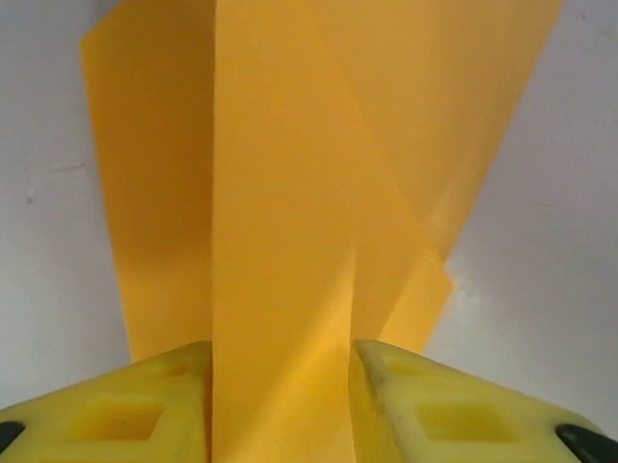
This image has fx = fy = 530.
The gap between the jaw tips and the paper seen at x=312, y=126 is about 5.1cm.
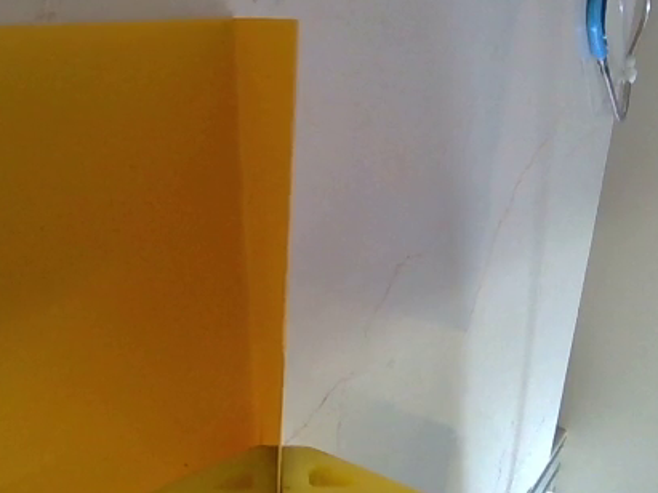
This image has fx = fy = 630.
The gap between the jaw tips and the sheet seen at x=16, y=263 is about 5.7cm.
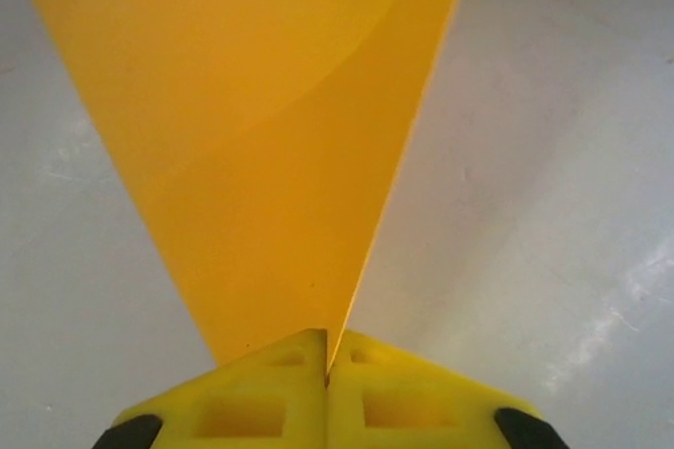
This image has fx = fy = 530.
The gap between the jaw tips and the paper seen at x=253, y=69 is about 5.8cm.
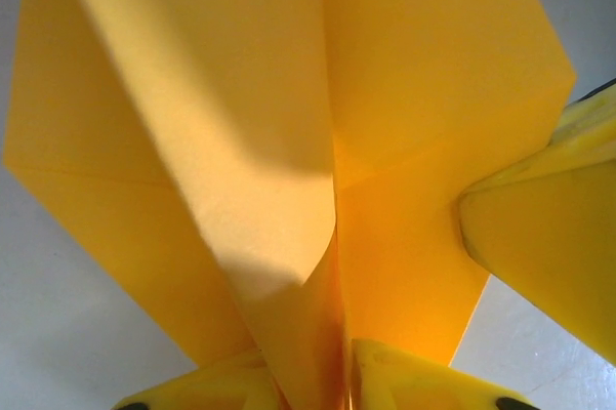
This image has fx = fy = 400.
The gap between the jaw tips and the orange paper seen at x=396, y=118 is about 5.8cm.
